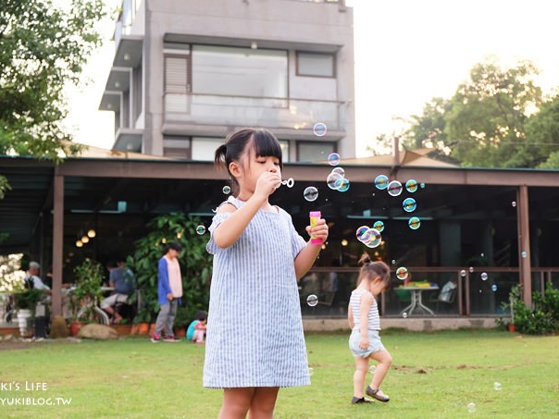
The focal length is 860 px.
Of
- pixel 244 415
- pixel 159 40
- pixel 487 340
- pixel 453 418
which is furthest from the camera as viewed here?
pixel 159 40

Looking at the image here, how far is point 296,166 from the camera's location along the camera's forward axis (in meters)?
16.9

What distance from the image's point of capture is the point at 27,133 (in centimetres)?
1510

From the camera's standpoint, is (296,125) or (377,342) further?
(296,125)

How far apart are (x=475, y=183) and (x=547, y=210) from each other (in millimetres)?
6925

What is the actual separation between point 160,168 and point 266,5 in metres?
13.5

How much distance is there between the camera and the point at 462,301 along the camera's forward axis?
18548 millimetres

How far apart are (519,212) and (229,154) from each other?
1535 centimetres

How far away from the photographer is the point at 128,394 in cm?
812

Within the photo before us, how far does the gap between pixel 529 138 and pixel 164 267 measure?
28101 millimetres

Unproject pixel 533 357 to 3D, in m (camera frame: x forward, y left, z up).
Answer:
(11.84, -3.50, -2.04)

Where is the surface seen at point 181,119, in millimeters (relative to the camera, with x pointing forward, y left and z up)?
(27253, 3098, 2848)

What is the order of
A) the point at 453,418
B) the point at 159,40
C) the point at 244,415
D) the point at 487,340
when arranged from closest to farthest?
1. the point at 244,415
2. the point at 453,418
3. the point at 487,340
4. the point at 159,40

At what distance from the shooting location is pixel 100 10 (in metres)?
15.1

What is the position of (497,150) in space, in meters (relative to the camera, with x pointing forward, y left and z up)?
(42.52, -10.77, 2.93)

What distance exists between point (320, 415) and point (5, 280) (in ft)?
166

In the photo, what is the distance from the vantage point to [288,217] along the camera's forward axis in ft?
12.7

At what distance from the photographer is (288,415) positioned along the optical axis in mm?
6852

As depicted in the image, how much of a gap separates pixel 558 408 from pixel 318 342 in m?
8.28

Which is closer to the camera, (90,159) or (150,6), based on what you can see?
(90,159)

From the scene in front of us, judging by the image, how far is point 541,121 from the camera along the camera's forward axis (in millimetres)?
38614

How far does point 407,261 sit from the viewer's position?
2519 centimetres
